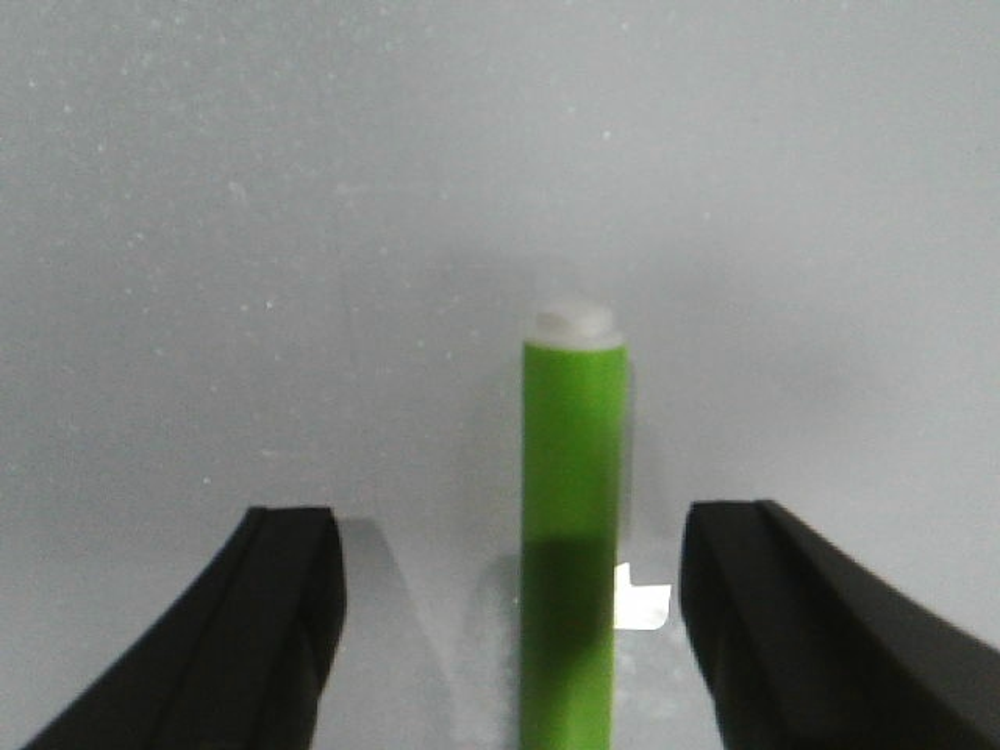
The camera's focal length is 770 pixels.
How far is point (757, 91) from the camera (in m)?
0.120
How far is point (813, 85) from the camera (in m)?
0.120
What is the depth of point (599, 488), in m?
0.118
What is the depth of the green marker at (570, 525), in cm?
12.3
